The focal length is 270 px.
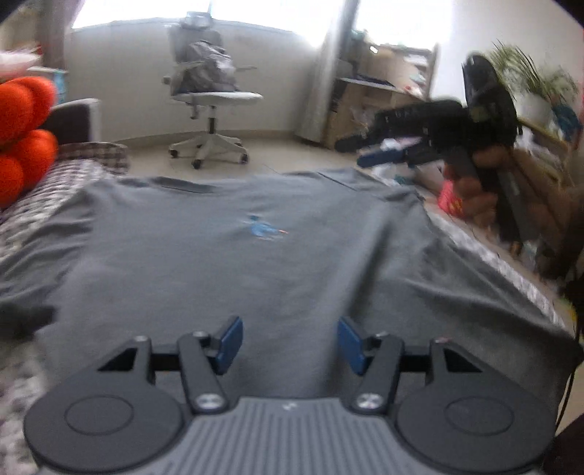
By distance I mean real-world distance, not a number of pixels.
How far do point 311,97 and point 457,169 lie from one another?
101.20 inches

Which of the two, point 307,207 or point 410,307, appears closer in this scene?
point 410,307

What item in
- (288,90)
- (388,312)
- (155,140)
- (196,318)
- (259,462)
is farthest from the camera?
(288,90)

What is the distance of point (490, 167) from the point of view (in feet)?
0.594

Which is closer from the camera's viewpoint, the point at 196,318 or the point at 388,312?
the point at 196,318

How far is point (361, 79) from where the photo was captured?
2.119 m

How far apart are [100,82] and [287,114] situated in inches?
69.50

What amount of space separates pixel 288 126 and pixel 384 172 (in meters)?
1.132

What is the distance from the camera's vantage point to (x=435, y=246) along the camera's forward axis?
0.297 m

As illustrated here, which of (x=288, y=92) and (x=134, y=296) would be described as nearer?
(x=134, y=296)

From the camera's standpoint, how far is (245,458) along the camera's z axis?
0.042m

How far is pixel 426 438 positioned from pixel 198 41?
2123 mm

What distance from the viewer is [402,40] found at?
5.860ft

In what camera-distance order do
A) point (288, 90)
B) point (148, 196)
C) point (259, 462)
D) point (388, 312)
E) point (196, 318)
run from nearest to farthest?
point (259, 462)
point (196, 318)
point (388, 312)
point (148, 196)
point (288, 90)

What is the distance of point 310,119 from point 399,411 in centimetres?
273.6

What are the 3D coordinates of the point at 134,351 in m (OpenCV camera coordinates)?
(-0.054, 0.032, 0.080)

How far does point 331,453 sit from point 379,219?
324 millimetres

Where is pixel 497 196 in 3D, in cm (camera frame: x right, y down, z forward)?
(18.4, -5.5, 18.6)

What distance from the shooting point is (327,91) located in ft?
7.277

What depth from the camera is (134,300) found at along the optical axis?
16.7 centimetres

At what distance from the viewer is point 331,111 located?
2374 mm

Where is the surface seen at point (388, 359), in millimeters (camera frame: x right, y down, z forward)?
(31, 32, 79)

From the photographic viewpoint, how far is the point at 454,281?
0.813 feet
